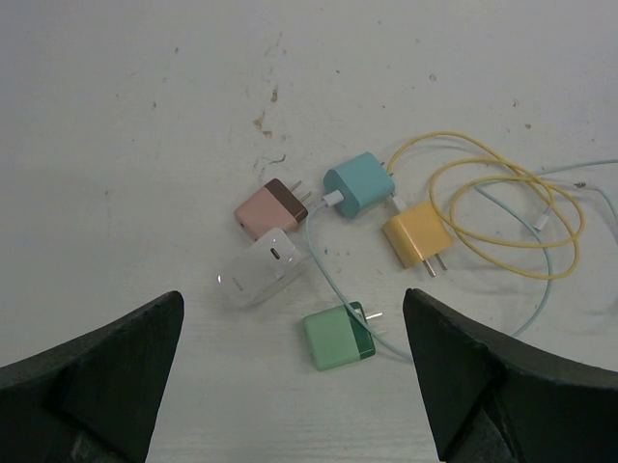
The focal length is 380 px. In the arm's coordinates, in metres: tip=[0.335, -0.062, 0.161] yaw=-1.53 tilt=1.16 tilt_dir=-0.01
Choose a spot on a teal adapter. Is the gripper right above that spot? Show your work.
Teal adapter: at (361, 178)
Going straight down, the gripper lands at: (282, 326)
Error right in the picture ≈ 0.059 m
Error up in the picture ≈ 0.111 m
Picture right, in the arm's axes = (cos(yaw), sin(yaw)) = (cos(-1.53), sin(-1.53)) = (0.041, -0.999)
Picture up, in the arm's axes = (-sin(yaw), cos(yaw)) = (0.999, 0.041)
Move = error right × picture right + error up × picture up = 0.059 × (0.041, -0.999) + 0.111 × (0.999, 0.041) = (0.113, -0.054) m
Target = tip + move = (0.335, -0.062) + (0.113, -0.054) = (0.448, -0.116) m
Length of the move = √(0.113² + (-0.054)²) = 0.125 m
Lined up (within 0.02 m)? 0.125 ≥ 0.02, so no
